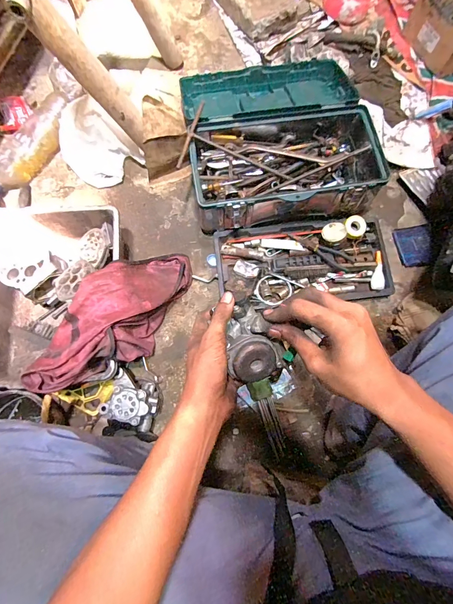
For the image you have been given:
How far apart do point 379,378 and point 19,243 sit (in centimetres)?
80.5

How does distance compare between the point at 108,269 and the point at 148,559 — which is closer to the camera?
the point at 148,559

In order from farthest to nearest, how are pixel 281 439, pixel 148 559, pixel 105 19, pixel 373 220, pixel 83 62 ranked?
pixel 105 19 → pixel 373 220 → pixel 281 439 → pixel 83 62 → pixel 148 559

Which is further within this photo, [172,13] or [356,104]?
[172,13]

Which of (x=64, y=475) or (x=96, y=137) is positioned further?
(x=96, y=137)

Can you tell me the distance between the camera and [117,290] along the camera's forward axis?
2.084 ft

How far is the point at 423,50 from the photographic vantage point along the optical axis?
920mm

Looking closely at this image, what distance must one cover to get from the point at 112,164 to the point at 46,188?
195 millimetres

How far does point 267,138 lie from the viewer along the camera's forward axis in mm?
822

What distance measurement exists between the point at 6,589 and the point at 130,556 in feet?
0.370

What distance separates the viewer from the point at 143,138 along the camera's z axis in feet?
2.403

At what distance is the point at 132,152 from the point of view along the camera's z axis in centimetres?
85.6

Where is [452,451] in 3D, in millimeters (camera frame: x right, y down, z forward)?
(205, 136, 284)

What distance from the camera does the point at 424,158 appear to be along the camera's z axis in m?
0.875

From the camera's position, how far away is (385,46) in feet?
3.019

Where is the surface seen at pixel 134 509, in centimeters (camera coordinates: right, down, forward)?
(-8.0, 18.2, 27.3)

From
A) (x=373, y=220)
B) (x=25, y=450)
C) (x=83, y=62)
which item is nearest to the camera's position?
(x=25, y=450)

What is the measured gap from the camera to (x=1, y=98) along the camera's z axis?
85.7 centimetres

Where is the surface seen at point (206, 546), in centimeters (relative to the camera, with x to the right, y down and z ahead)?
(-2.3, 27.6, 35.2)

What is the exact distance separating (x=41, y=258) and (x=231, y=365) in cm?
56.2

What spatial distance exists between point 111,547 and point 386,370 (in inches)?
11.13

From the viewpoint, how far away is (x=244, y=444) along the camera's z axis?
27.78 inches

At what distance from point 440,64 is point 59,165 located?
1.118m
